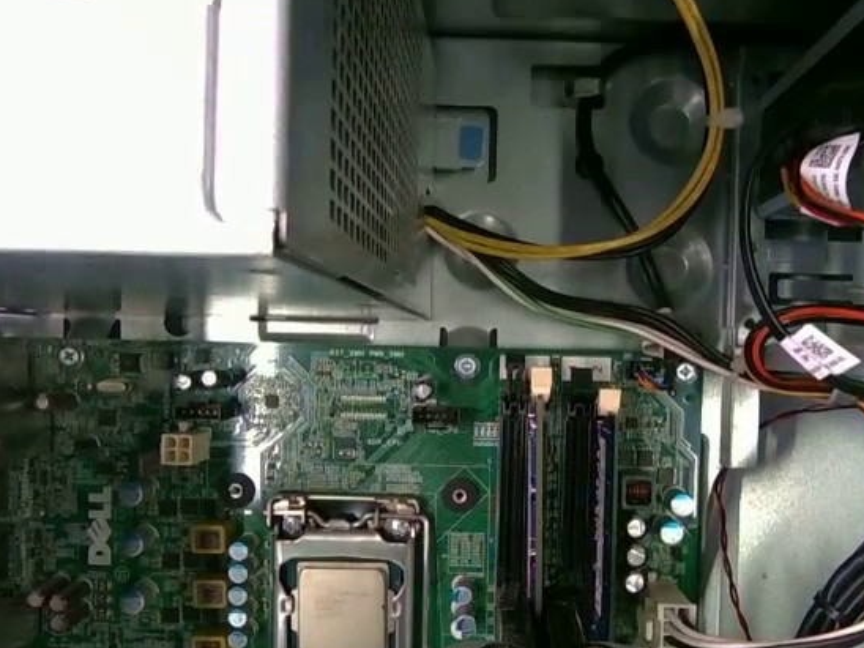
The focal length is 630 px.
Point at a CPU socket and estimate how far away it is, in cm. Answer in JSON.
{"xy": [350, 563], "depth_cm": 20.4}
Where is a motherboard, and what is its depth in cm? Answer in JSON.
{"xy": [235, 522], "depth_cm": 20.8}
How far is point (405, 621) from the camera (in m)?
0.205
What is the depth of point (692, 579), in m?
0.205
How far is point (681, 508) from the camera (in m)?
0.202
